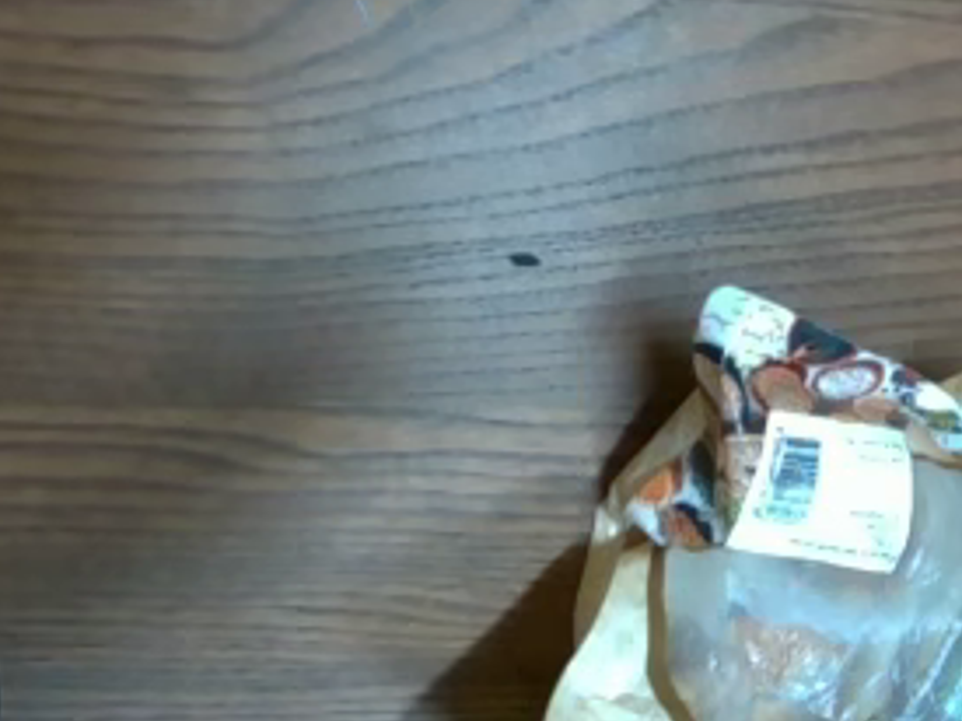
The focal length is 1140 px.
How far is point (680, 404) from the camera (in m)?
0.337
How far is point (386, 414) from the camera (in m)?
0.319
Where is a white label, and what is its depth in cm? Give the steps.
Pixel: (823, 488)
Endpoints: (812, 559), (835, 421)
Size in the image = √((835 − 812)² + (559 − 421)²) = 140 px
Real size ≈ 3.7 cm
Distance from the camera = focal length × real size / size in the image = 1140 × 3.7 / 140 = 30.1 cm
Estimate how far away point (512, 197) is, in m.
0.323
